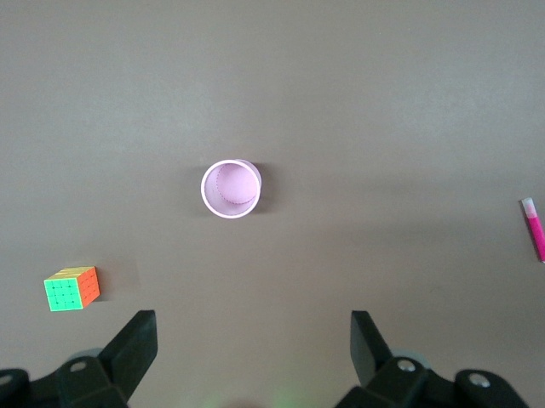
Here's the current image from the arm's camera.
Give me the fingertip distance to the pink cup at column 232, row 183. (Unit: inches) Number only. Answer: 17.4
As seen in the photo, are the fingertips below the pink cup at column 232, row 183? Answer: yes
